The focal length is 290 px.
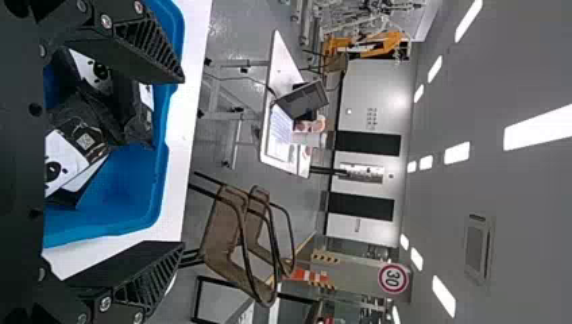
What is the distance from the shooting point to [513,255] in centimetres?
303.2

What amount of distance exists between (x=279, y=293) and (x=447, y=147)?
16.404 ft

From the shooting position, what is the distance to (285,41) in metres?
3.80

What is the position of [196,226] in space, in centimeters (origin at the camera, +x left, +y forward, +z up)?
(68.3, 211.9, -47.5)

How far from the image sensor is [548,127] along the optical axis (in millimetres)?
2564

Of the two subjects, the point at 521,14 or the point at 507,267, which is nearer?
the point at 507,267

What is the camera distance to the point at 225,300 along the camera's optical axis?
9.351 ft

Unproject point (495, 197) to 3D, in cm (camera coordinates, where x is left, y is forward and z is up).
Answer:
(-252.3, 357.3, -45.7)

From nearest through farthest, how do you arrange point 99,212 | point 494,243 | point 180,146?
1. point 99,212
2. point 180,146
3. point 494,243

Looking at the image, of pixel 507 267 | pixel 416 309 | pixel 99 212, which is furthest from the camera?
pixel 416 309

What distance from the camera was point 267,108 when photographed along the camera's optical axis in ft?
4.14

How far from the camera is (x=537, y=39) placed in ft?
10.09

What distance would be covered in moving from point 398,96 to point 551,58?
6239 millimetres

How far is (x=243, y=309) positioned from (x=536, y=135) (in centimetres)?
349.2

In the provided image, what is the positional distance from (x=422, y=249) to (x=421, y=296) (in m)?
1.02

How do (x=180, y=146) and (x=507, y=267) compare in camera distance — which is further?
(x=507, y=267)

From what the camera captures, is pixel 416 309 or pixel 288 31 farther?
pixel 416 309

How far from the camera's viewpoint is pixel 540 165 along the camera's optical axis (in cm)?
276.4

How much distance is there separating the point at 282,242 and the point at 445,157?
141.38 inches

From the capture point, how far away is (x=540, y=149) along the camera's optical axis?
279.6 cm

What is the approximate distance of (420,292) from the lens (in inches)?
255.43

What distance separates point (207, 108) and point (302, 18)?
300.8 cm

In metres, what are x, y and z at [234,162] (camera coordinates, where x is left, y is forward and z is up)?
(0.479, 2.488, -0.017)
